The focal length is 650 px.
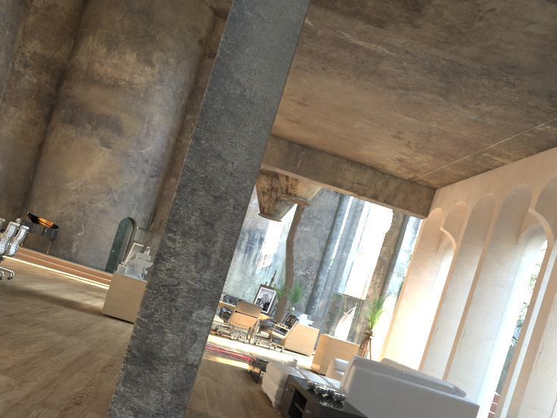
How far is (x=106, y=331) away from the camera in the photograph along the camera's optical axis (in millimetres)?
8279

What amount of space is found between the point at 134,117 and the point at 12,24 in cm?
516

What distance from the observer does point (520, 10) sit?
4.59m

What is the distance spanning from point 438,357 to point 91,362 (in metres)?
6.13

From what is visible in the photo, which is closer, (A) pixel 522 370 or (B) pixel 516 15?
(B) pixel 516 15

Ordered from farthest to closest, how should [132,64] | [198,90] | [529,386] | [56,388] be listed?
[198,90]
[132,64]
[529,386]
[56,388]

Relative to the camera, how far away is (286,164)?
1192cm

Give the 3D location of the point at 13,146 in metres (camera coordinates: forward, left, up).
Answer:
(24.95, 10.08, 2.37)

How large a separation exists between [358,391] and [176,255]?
317 cm

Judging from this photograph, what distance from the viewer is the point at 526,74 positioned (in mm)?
5436

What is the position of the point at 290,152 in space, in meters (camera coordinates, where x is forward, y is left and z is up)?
(11.96, -0.20, 0.99)

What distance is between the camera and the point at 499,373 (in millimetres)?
32511

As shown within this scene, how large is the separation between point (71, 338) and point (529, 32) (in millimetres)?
4988

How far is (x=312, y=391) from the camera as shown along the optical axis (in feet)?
17.3

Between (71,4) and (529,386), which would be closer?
(529,386)

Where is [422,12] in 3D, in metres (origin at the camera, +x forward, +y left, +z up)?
(4.98, -1.01, 1.38)

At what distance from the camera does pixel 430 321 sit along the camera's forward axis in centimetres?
2774

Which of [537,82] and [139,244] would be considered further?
[139,244]

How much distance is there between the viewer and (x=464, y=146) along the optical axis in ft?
31.0

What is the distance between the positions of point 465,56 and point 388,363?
4.59 m

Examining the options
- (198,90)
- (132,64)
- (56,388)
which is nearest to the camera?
(56,388)

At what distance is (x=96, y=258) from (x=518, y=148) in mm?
18692

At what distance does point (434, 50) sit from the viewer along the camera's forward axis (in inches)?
271
